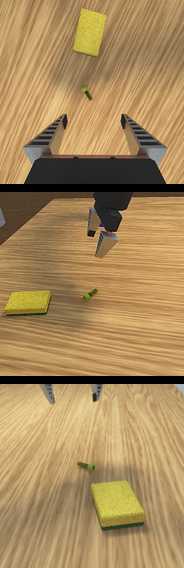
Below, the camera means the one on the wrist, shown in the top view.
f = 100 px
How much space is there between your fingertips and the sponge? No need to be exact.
8 inches
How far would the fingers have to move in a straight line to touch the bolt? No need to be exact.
5 inches
